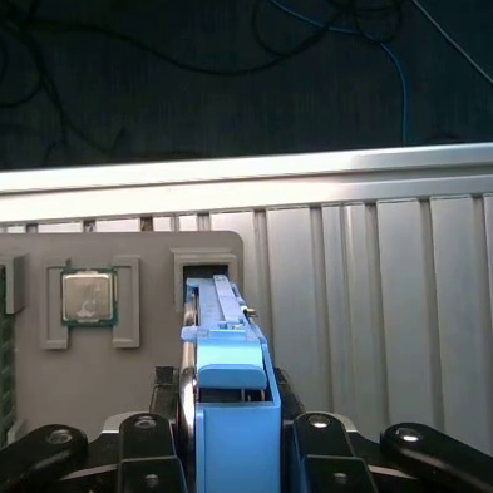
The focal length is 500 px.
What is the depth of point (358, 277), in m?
0.35
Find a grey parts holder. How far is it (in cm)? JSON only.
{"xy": [19, 369], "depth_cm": 33.2}
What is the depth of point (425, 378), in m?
0.35
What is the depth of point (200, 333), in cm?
14.1
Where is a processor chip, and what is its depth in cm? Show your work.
Pixel: (89, 290)
Opposite edges: (88, 271), (88, 325)
Apparent size = 325 - 271 = 54 px
Physical size ≈ 3.5 cm
Depth = focal length × physical size / apparent size = 500 × 3.5 / 54 = 32.4 cm
